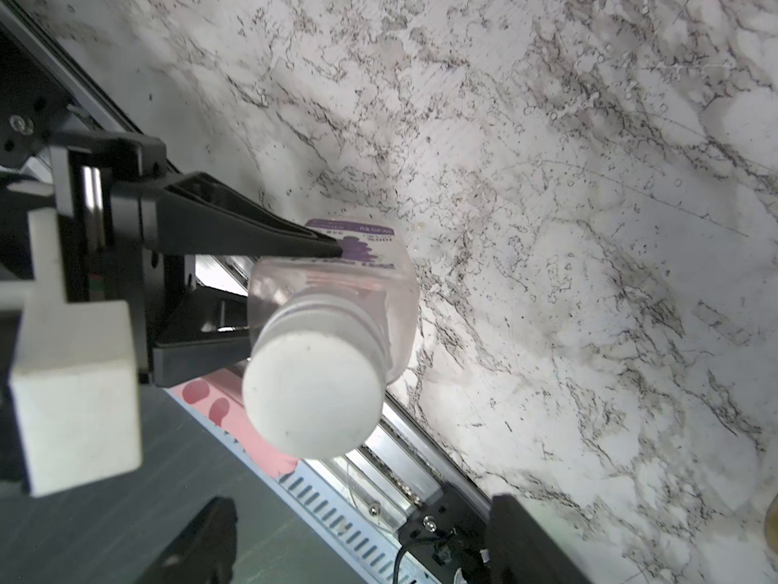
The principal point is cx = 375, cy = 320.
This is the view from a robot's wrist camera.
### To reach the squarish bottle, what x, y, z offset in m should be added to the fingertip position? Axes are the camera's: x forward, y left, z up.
0.010, 0.011, 0.051

